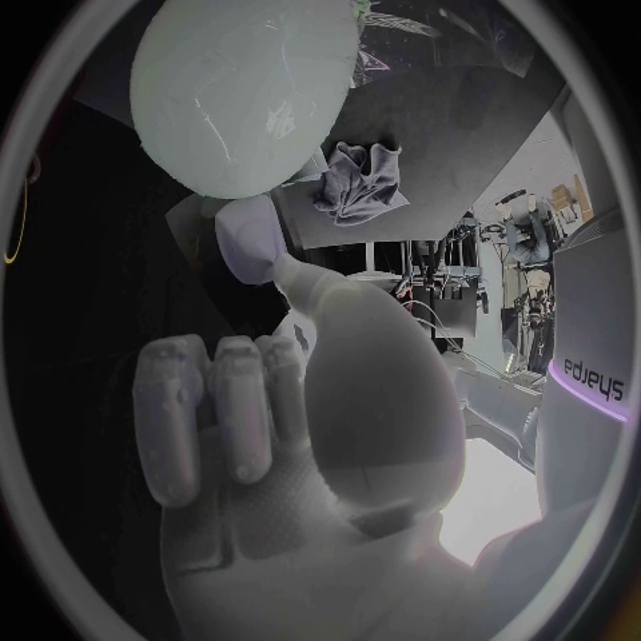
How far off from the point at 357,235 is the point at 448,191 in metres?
0.33

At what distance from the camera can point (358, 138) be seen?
233 millimetres

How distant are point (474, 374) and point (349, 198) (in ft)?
1.51

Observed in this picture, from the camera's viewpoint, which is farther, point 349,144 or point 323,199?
point 323,199

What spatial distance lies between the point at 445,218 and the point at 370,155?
338 mm

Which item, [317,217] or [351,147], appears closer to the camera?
[351,147]

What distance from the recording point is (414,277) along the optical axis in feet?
4.13

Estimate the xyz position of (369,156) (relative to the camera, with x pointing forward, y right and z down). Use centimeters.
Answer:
(25.2, 9.0, -22.4)

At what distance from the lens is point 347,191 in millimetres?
364

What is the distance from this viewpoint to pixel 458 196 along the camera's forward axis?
0.32m

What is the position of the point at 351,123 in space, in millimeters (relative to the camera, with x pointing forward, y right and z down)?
(208, 54, -240)

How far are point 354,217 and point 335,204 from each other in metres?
0.09

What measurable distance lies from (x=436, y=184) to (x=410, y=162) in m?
0.10

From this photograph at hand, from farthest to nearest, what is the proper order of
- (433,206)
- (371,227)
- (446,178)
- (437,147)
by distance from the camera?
(371,227), (433,206), (446,178), (437,147)

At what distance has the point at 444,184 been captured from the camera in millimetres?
299

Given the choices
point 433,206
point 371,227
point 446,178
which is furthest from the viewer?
point 371,227

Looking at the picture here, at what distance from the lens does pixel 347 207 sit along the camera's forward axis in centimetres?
41.8

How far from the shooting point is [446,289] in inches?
48.60

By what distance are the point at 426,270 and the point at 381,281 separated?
90.6 cm

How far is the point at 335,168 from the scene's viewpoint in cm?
30.1

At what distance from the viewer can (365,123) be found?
8.08 inches

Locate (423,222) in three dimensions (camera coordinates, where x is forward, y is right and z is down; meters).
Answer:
(0.465, 0.331, -0.241)
